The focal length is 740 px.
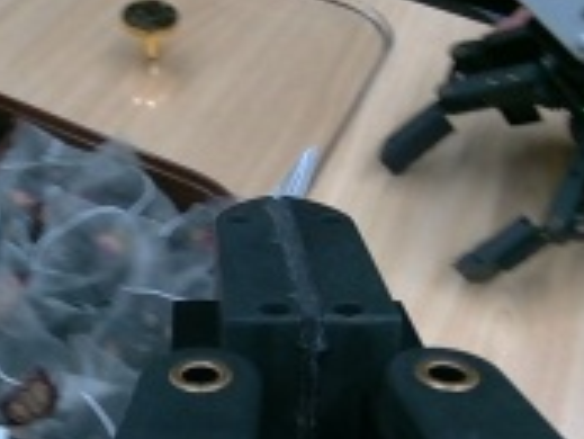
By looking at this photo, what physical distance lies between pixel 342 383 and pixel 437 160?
1.118 ft

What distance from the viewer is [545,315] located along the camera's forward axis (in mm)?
359

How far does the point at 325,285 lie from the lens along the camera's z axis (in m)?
0.099

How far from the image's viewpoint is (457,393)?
3.02 inches

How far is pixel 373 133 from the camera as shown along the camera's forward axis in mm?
426

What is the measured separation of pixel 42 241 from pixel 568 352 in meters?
0.240

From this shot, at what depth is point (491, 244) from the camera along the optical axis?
1.118 feet

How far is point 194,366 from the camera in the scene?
8.0 cm

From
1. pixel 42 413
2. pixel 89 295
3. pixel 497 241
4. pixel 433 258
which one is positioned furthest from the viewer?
pixel 433 258

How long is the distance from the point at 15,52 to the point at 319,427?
0.401 m

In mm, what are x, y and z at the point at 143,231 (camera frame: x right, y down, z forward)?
(-57, 5, 277)

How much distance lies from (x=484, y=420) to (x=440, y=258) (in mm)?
306

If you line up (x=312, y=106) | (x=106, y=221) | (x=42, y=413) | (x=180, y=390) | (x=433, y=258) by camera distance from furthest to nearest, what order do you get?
(x=312, y=106) → (x=433, y=258) → (x=106, y=221) → (x=42, y=413) → (x=180, y=390)

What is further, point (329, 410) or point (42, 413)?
point (42, 413)

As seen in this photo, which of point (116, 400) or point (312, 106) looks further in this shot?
point (312, 106)

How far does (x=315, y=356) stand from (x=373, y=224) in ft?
0.966

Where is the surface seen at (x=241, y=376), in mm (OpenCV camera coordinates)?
(-6, 17, 78)

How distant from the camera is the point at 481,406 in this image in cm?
7.4

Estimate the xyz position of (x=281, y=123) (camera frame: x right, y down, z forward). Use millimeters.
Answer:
(-7, -54, 421)

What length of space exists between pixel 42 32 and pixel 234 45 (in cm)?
11.8

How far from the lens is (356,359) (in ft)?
0.295

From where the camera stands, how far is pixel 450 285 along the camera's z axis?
14.27 inches

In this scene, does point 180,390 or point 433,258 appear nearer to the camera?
point 180,390
